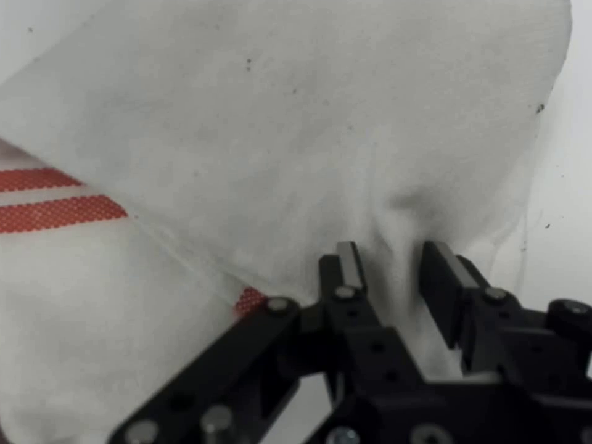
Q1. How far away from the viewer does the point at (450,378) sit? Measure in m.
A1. 0.169 m.

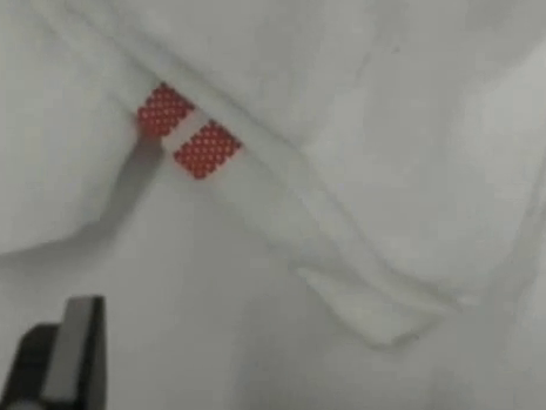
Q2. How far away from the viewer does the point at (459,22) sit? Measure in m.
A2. 0.223 m.

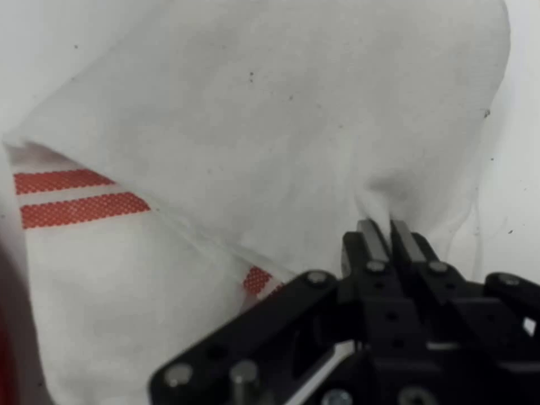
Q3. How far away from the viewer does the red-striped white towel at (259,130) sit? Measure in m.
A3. 0.180 m.

